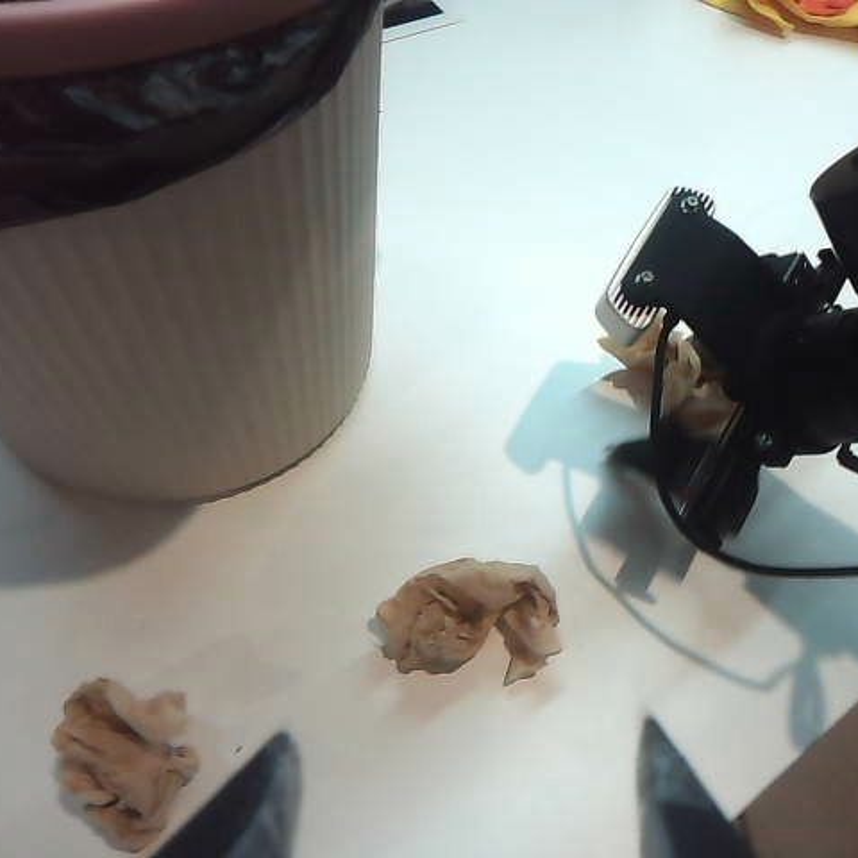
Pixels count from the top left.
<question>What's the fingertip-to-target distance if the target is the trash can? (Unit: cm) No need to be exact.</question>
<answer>17</answer>
